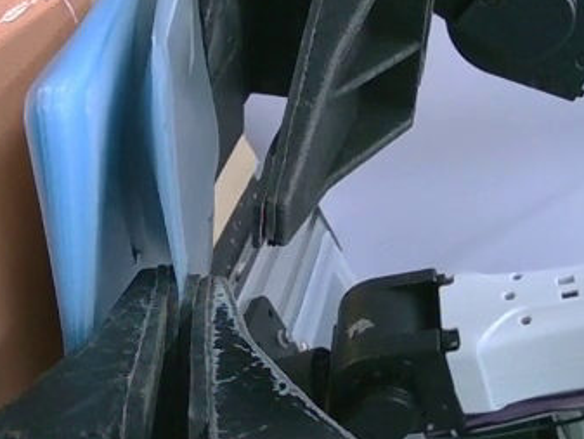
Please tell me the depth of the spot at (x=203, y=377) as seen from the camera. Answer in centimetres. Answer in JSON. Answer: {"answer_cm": 9.1}
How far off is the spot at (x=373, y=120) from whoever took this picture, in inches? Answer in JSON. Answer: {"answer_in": 8.3}
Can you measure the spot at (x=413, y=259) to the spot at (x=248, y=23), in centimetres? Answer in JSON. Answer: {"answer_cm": 56.9}
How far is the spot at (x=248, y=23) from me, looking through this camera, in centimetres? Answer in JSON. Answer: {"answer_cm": 21.4}
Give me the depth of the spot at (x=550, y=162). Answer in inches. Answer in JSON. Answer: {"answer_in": 26.7}
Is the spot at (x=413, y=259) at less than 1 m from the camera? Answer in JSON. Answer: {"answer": true}
